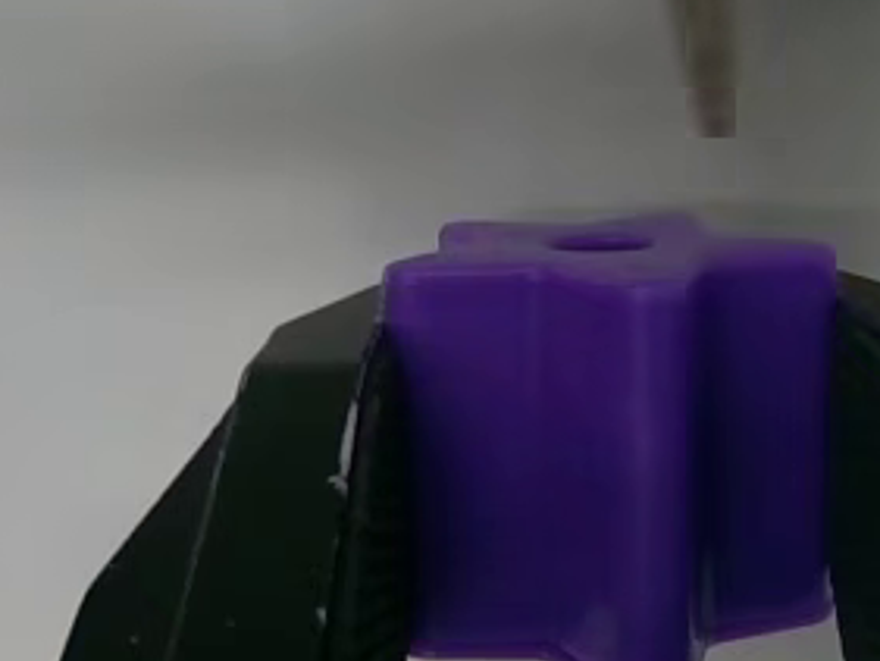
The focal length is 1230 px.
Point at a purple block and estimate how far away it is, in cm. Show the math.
Location: (615, 380)
Endpoints: (414, 468), (822, 468)
Size in pixels = 822 - 414 = 408 px
Real size ≈ 2.8 cm
Depth = focal length · real size / size in pixels = 1230 · 2.8 / 408 = 8.4 cm
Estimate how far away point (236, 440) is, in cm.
7.2
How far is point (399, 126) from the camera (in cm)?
11.4
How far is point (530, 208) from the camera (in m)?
0.113
